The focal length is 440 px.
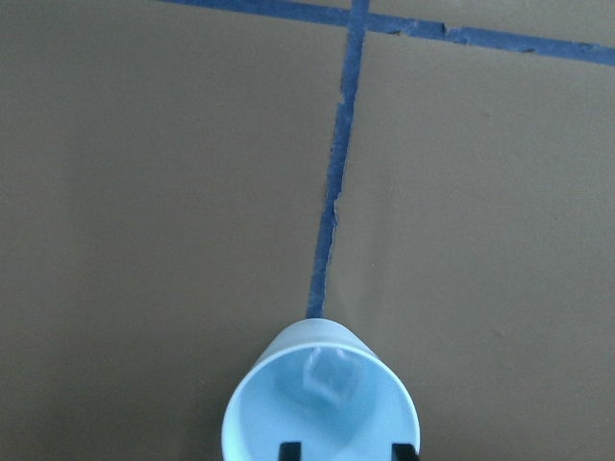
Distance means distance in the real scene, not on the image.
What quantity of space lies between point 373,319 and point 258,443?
0.295 ft

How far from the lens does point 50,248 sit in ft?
0.83

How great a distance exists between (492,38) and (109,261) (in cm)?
25.0

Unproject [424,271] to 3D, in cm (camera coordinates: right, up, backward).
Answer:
(6.7, -2.4, -25.3)

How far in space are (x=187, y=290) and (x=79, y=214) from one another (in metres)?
0.07

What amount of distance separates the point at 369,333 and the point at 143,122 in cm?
17.6

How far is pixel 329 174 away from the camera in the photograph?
251 mm

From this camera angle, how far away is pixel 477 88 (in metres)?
0.25

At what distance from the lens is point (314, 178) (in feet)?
0.82

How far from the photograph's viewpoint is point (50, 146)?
0.25 meters

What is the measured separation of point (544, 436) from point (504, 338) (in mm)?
63

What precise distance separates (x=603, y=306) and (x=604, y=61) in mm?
139

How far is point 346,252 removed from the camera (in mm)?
253

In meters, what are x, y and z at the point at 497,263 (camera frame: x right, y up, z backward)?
(0.108, -0.020, -0.253)

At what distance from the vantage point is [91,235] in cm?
25.3

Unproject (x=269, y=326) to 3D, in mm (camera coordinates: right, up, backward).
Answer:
(-22, -56, -255)

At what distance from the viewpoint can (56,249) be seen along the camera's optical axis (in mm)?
253

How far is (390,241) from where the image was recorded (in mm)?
253
